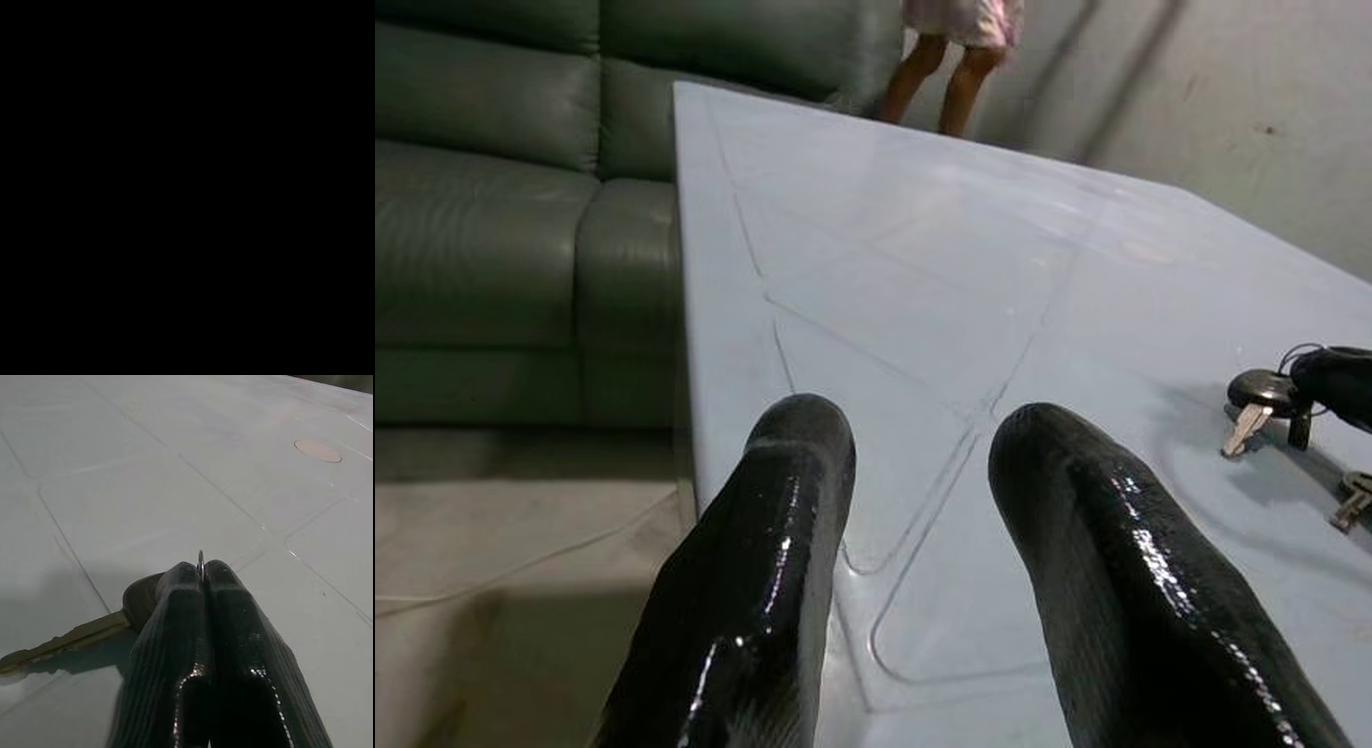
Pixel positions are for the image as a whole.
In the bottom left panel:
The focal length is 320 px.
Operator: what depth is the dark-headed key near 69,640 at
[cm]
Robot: 10.7
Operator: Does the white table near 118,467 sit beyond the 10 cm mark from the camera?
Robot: Yep
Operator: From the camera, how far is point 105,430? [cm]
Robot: 25.5
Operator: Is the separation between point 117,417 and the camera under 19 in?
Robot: Yep
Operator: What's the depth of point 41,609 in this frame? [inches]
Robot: 4.7
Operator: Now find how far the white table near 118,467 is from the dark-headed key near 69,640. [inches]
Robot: 5.5
